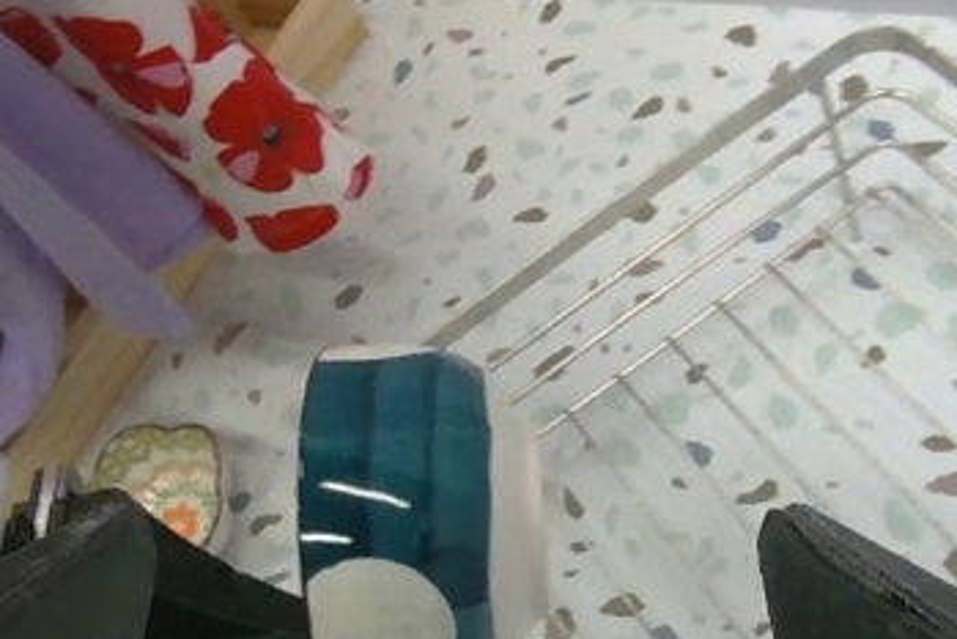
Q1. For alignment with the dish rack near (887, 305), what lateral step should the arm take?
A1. right: 204 mm

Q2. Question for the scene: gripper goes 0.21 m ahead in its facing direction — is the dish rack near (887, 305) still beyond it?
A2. yes

